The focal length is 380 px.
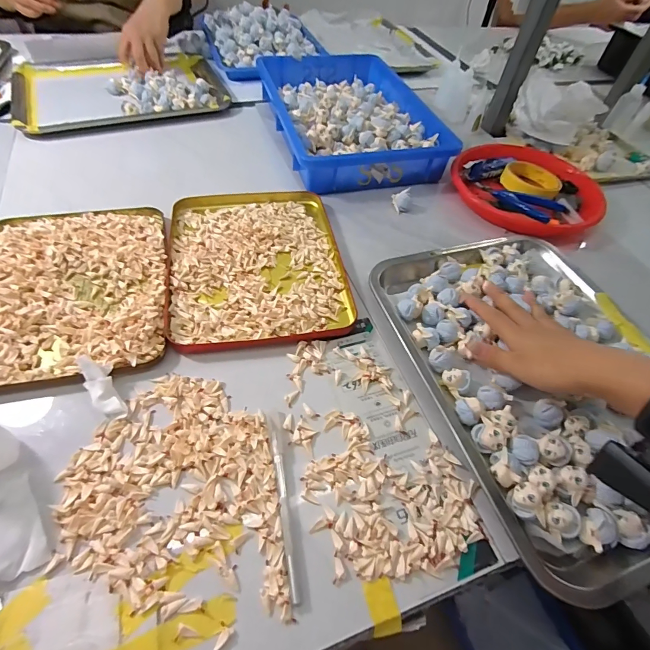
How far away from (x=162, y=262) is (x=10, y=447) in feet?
0.749

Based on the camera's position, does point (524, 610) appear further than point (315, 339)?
Yes

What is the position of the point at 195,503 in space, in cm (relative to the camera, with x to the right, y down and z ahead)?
(-10.2, 14.0, 29.0)

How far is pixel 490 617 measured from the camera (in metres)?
0.837

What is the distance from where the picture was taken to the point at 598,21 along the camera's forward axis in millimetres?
1110

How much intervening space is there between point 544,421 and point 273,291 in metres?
0.300

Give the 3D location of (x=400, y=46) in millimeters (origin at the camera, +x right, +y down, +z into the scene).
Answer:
(178, -664, 910)

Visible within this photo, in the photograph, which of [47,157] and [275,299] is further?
[47,157]

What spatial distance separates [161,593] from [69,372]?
211 millimetres

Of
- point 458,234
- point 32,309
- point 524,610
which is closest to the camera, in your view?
point 32,309

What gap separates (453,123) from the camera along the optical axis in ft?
2.429

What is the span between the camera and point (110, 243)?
1.453ft

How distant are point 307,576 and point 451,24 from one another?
114.46 inches

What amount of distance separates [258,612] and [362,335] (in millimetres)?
257

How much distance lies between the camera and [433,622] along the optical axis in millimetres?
796

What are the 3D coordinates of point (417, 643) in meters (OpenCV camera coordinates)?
(0.194, 0.669, 0.784)

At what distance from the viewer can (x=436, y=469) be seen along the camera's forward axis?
1.061 ft

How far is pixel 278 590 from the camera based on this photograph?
0.853 ft

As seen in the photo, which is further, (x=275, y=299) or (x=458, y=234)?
(x=458, y=234)

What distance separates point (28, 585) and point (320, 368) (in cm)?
27.0

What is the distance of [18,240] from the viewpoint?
1.402 ft

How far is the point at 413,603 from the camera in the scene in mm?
267

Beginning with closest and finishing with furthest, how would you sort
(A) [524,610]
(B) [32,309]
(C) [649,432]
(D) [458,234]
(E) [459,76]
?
(C) [649,432]
(B) [32,309]
(D) [458,234]
(E) [459,76]
(A) [524,610]
